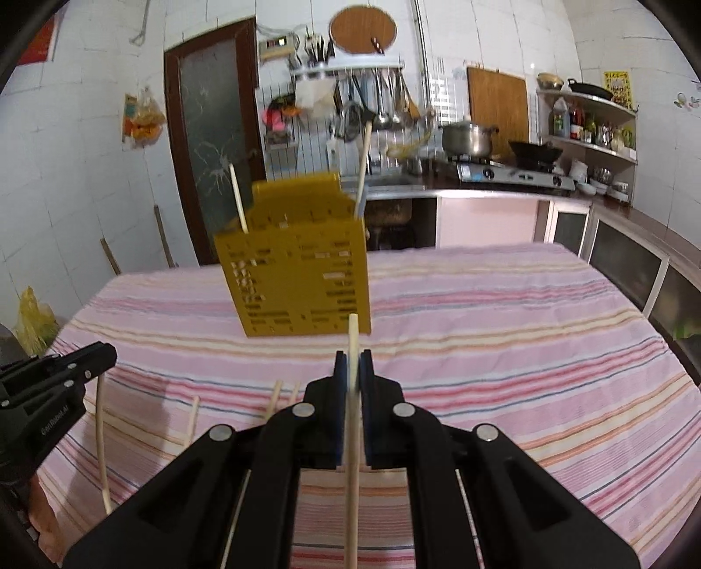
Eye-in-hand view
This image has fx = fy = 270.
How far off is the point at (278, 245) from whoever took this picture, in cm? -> Approximately 24.7 cm.
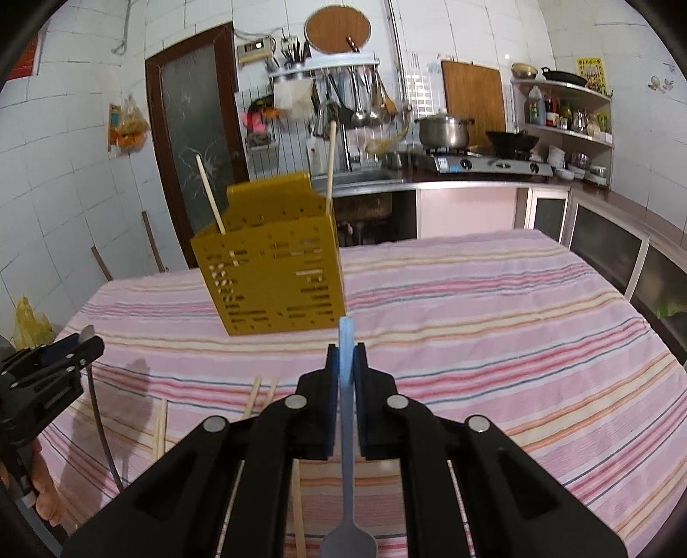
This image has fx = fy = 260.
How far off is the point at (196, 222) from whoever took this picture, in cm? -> Approximately 156.1 cm.
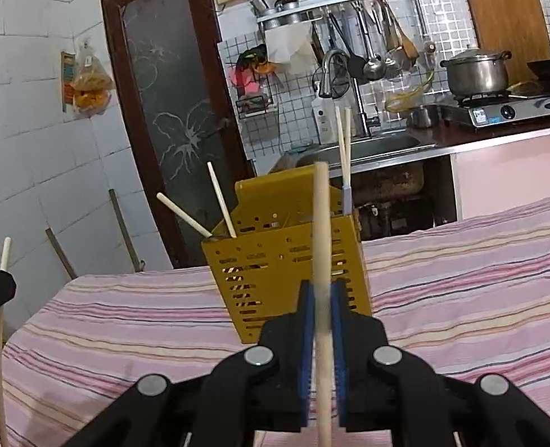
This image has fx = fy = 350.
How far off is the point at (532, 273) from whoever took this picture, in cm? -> Approximately 30.7 cm.
